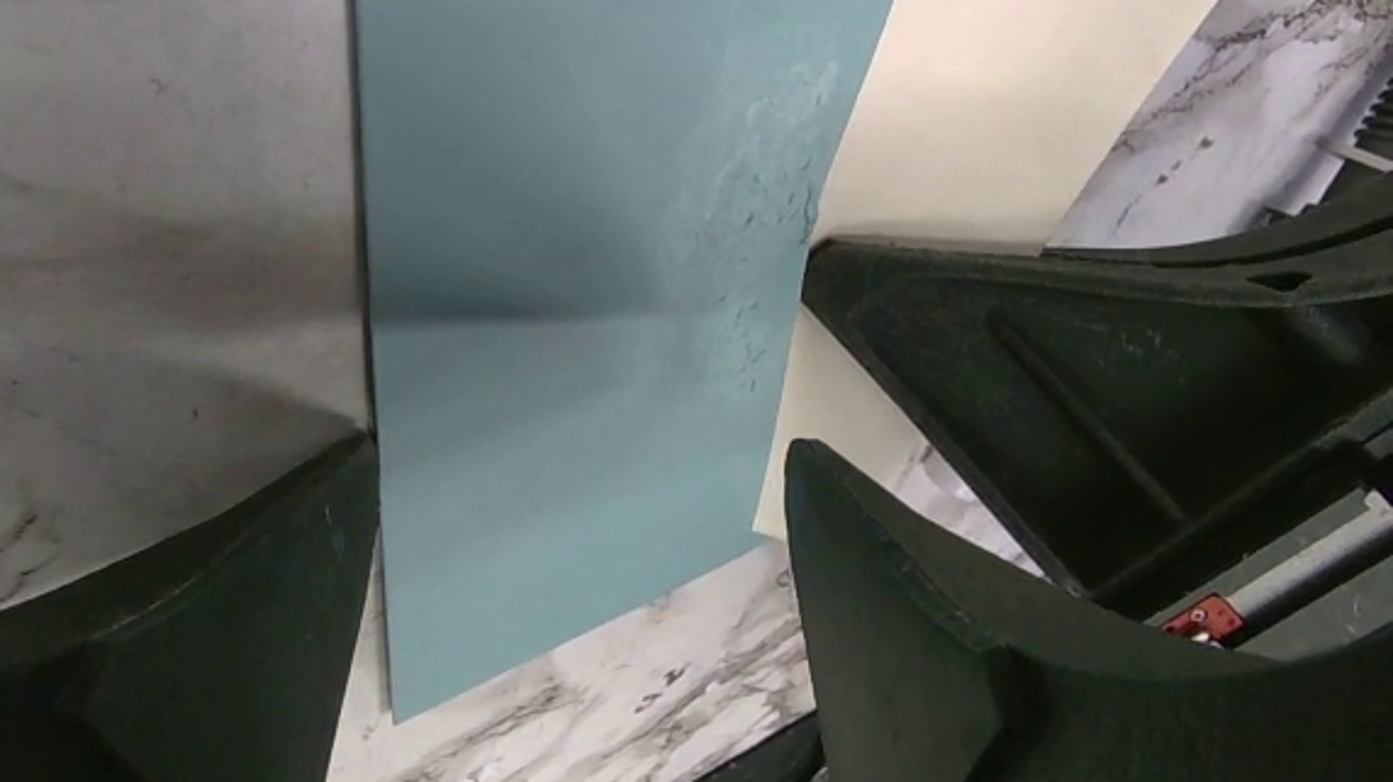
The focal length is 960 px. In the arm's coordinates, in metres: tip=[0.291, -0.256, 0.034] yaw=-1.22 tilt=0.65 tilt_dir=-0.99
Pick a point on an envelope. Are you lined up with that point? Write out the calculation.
Envelope: pixel (590, 181)
Spot straight below the gripper: (517, 392)
Error right in the image ≈ 0.017 m
Error up in the image ≈ 0.034 m
Image right, in the arm's axes = (cos(yaw), sin(yaw)) = (cos(-1.22), sin(-1.22)) = (0.344, -0.939)
Image up, in the arm's axes = (-sin(yaw), cos(yaw)) = (0.939, 0.344)
Move = error right * image right + error up * image up = 0.017 * (0.344, -0.939) + 0.034 * (0.939, 0.344) = (0.038, -0.004) m
New position = tip + move = (0.291, -0.256) + (0.038, -0.004) = (0.329, -0.260) m
Distance to move = sqrt(0.038^2 + (-0.004)^2) = 0.038 m
Lined up (within 0.02 m)? 0.038 >= 0.02, so no
